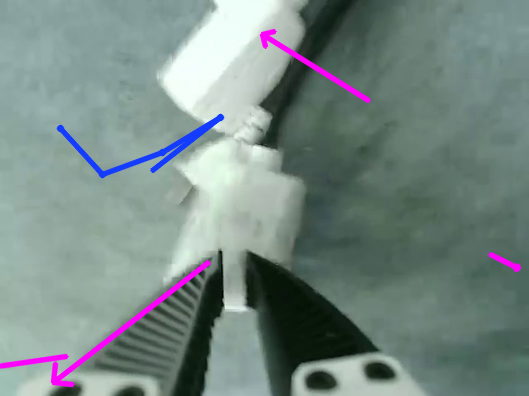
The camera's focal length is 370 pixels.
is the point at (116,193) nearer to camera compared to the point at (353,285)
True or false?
False

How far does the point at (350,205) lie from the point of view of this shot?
Approximately 14.2 cm.

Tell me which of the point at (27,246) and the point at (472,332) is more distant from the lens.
That would be the point at (27,246).

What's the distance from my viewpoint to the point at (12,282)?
It's about 18.4 cm away.

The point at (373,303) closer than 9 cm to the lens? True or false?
False

